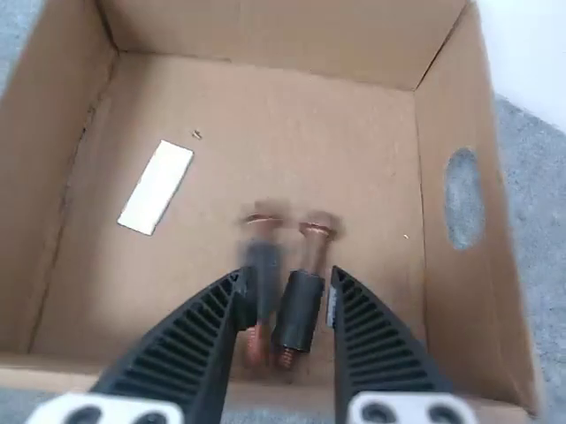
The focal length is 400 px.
Operator: Estimate how far the spot at (324,191) lies from the white label at pixel (156,186) in the physical scene.
a) 2cm
b) 4cm
c) 9cm
Robot: c
Operator: Depth of the box floor at pixel (266,132) from the viewer?
a) 23cm
b) 60cm
c) 37cm
Robot: a
Operator: If I'm looking through this camera, how far away is the white label at pixel (156,186)?
a) 40cm
b) 11cm
c) 21cm
d) 6cm
Robot: c
Operator: Could you estimate how far the spot at (45,124) is from the camera?
a) 37cm
b) 17cm
Robot: b
